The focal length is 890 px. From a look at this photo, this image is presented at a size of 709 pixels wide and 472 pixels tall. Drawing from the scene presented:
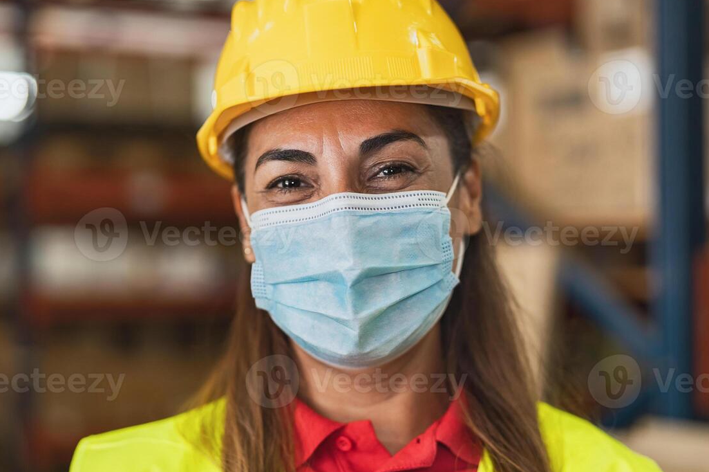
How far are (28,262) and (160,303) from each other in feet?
3.40

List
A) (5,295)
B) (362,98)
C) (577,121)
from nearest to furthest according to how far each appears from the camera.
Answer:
(362,98), (577,121), (5,295)

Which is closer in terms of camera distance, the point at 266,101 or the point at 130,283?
the point at 266,101

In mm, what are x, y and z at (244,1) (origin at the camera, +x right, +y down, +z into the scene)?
(-238, -507, 1914)

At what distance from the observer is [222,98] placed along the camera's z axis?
71.1 inches

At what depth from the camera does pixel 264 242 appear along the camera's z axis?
5.95 feet

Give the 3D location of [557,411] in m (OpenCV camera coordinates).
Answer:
(0.46, 0.40, 2.02)

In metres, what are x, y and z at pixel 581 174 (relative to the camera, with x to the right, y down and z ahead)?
(1.22, -0.33, 4.84)

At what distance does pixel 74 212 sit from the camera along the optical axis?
16.9ft

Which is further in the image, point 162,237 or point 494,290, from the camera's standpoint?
point 162,237

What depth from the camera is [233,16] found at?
1914mm

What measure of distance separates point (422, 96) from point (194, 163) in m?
4.38

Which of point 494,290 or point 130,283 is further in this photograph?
point 130,283

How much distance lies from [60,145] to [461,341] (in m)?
4.25

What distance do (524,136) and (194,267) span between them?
7.44ft

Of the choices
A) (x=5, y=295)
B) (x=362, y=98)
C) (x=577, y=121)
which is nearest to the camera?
(x=362, y=98)

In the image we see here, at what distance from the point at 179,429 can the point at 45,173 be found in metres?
3.66

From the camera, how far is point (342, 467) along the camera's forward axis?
1.71 m

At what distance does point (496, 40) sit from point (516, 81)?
1.92 feet

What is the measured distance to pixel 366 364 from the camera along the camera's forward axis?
174cm

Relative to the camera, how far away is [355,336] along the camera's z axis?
1.70 m

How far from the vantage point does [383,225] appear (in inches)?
68.2

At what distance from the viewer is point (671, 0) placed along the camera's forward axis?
373 cm
